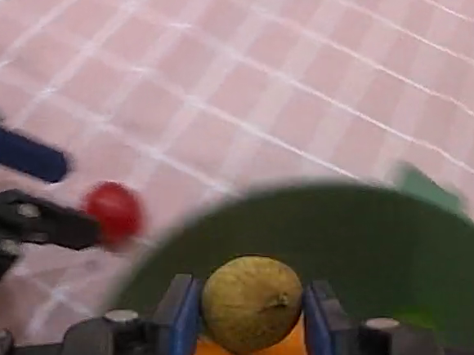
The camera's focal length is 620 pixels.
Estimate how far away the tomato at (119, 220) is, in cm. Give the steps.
Physical size ~ 3.2 cm
Endpoints: (100, 183), (130, 241)
Apparent size = sqrt((130 - 100)**2 + (241 - 183)**2) = 65 px
Distance from the camera = focal length * physical size / apparent size = 620 * 3.2 / 65 = 30.5 cm
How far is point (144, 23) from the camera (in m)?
0.394
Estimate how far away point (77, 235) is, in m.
0.252
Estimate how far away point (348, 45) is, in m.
0.412
